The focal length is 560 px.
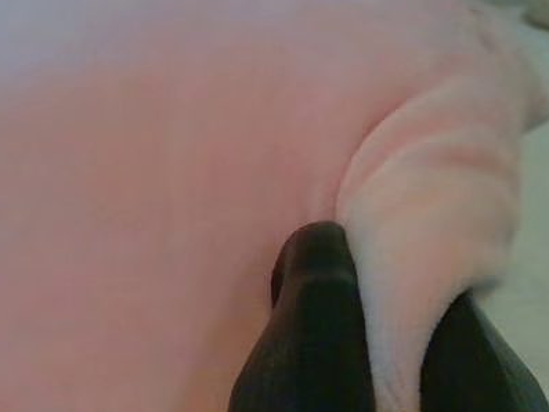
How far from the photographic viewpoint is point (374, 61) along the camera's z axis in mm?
119

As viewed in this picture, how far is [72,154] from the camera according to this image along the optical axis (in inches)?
4.38

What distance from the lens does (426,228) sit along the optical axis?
0.252 ft

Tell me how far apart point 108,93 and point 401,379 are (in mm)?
86

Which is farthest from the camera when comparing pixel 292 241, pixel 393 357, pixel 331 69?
pixel 331 69

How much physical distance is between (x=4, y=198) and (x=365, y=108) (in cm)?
7.0

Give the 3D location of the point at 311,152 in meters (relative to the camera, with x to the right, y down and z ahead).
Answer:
(0.008, -0.011, 0.112)

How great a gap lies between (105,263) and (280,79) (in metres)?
0.052

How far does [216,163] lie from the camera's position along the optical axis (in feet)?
0.375

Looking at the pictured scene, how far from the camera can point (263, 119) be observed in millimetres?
117

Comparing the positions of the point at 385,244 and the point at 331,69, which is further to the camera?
the point at 331,69

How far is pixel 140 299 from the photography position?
0.099m

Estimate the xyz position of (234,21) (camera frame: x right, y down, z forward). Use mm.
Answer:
(-9, -42, 129)

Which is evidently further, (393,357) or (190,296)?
(190,296)

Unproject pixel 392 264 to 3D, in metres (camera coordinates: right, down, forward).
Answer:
(0.015, 0.008, 0.072)

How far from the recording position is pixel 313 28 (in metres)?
0.126

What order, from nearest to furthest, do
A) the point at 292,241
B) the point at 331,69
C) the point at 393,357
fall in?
the point at 393,357, the point at 292,241, the point at 331,69

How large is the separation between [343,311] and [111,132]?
69mm

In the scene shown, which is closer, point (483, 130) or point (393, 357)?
point (393, 357)

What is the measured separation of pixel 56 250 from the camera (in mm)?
102

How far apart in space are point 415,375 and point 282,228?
0.050m

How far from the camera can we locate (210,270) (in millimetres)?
103

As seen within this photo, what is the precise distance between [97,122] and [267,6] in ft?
0.157
